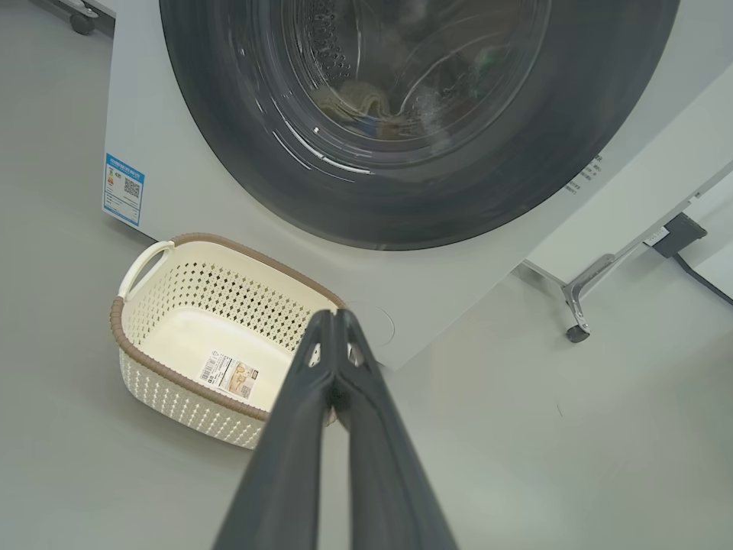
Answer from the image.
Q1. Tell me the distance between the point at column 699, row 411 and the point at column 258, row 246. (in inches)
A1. 62.7

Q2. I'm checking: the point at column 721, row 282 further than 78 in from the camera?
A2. yep

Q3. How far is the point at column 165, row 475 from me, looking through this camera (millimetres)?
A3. 413

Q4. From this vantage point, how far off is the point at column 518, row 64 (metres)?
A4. 0.369

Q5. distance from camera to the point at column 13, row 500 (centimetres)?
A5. 32.6

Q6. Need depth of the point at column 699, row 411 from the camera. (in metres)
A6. 1.332

